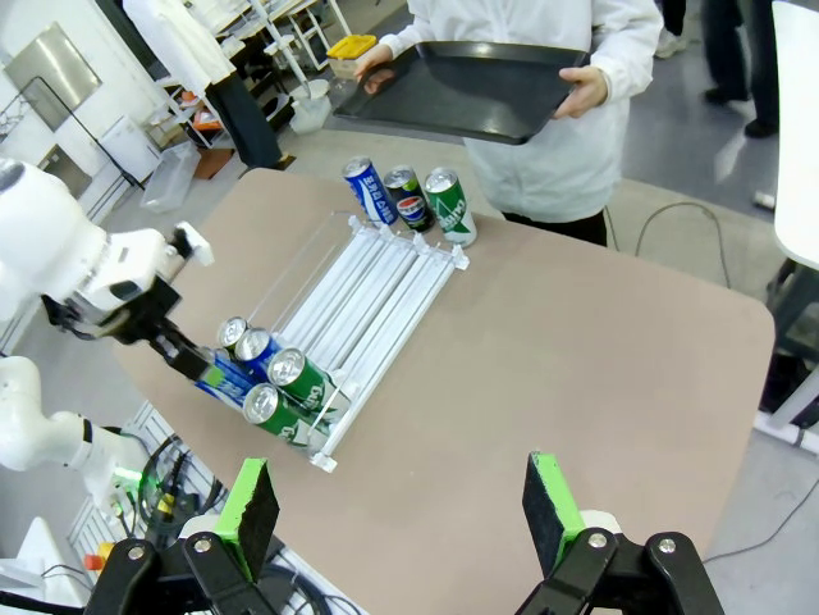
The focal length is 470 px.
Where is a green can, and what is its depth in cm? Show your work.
Pixel: (291, 370)
Edges: (297, 400), (321, 370)
Size in pixels = √((321 − 297)² + (400 − 370)²) = 38 px
Actual size ≈ 4.8 cm
Distance = focal length × actual size ÷ size in pixels = 470 × 4.8 ÷ 38 = 59.4 cm
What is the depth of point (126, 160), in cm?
324.8
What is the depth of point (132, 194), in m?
3.608
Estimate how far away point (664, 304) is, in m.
0.566
